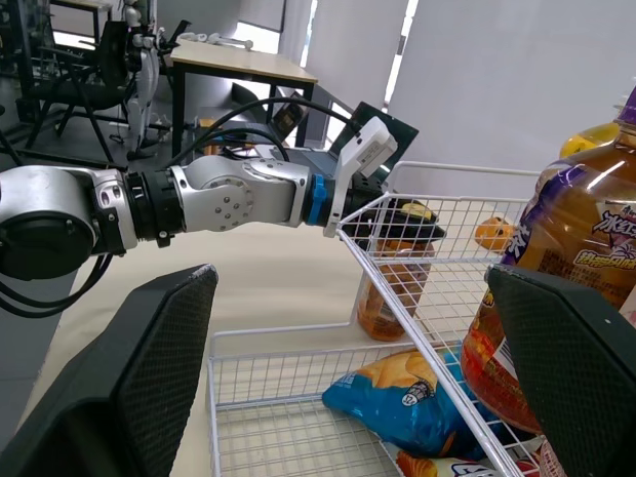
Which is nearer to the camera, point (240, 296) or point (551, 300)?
point (551, 300)

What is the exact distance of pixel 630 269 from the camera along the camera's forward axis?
0.477 ft

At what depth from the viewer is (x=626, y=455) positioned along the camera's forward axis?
60mm

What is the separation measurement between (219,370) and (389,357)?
162mm

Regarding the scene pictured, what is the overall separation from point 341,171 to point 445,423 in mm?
223

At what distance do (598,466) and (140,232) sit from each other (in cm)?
33.8

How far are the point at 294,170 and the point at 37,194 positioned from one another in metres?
0.202

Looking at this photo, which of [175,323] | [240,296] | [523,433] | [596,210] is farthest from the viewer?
[240,296]

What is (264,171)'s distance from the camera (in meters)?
0.364

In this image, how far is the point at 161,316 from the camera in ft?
0.230

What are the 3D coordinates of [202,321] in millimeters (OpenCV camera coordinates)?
(-26, 19, 92)

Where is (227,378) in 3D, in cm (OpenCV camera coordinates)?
(-8.5, 13.1, 37.6)

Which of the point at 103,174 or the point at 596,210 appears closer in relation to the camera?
the point at 596,210

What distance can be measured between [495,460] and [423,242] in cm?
25.2

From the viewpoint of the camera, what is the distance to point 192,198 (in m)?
0.335

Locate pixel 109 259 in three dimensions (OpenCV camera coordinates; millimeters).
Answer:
(-186, 18, 358)

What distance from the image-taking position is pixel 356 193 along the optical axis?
1.250 ft

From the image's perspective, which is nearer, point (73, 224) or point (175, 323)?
point (175, 323)

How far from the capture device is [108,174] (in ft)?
1.073

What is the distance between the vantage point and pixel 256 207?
367 mm

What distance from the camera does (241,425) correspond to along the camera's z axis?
33.8 centimetres

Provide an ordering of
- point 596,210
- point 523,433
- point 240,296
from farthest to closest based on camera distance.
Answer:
point 240,296
point 523,433
point 596,210
